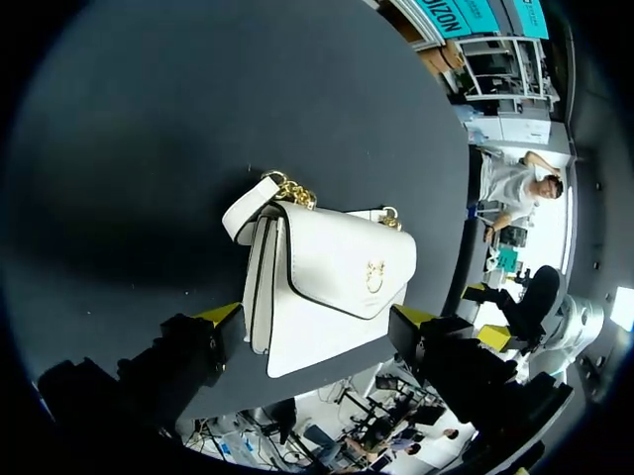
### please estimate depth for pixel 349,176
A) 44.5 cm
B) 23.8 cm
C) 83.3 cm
B

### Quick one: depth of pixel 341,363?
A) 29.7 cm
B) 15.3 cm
A

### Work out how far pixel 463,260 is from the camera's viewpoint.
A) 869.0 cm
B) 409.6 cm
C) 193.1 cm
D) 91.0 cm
D

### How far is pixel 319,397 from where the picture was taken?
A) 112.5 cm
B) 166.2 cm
B

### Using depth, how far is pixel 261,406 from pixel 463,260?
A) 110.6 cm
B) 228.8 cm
A

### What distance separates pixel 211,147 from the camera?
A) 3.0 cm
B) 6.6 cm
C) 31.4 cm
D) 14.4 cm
D

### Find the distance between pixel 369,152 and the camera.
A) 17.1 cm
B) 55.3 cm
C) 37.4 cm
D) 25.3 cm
D

